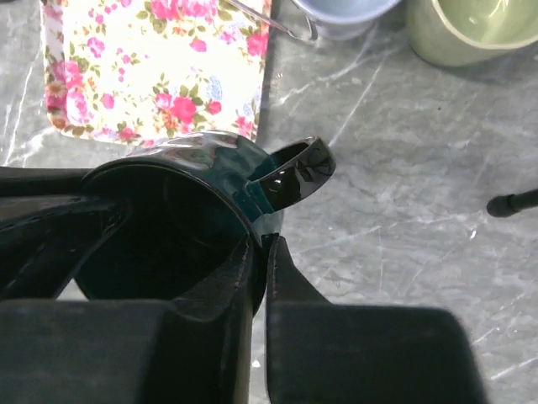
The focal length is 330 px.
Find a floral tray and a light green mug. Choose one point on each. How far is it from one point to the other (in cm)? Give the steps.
Floral tray: at (143, 73), depth ≈ 31.1 cm
Light green mug: at (452, 33), depth ≈ 18.9 cm
Difference across the image ≈ 22.9 cm
Depth difference = 31.1 − 18.9 = 12.2 cm
Total distance = √(difference across the image² + depth difference²) = √(22.9² + 12.2²) = 25.9 cm
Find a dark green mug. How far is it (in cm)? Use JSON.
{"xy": [189, 226], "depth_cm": 18.7}
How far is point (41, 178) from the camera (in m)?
0.119
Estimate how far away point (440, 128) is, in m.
0.284
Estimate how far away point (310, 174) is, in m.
0.128
